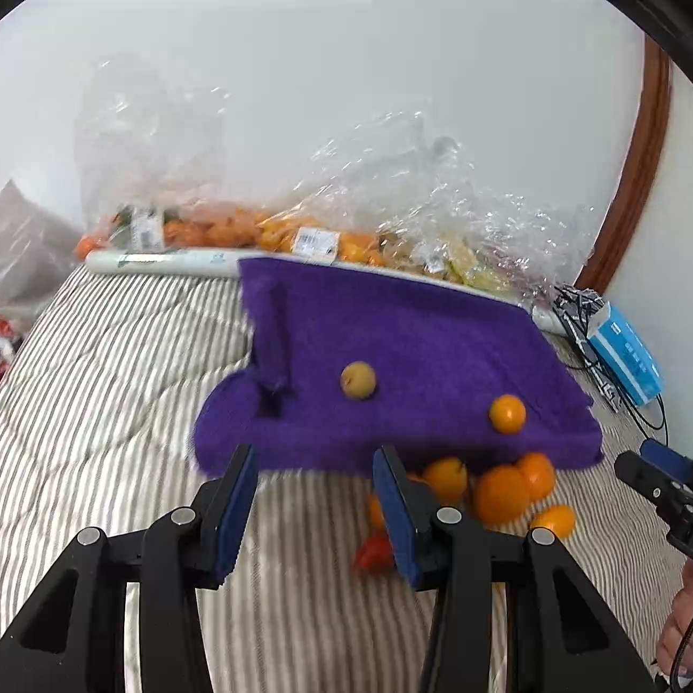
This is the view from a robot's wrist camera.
(1) In a depth map coloured red for near and blue for far, would the small red fruit at [375, 555] be redder than the small yellow-green fruit at [357, 380]?
Solution: Yes
(2) In a re-render with exponential distance fog, which would show stronger contrast, the small red fruit at [375, 555] or the small yellow-green fruit at [357, 380]?
Solution: The small red fruit
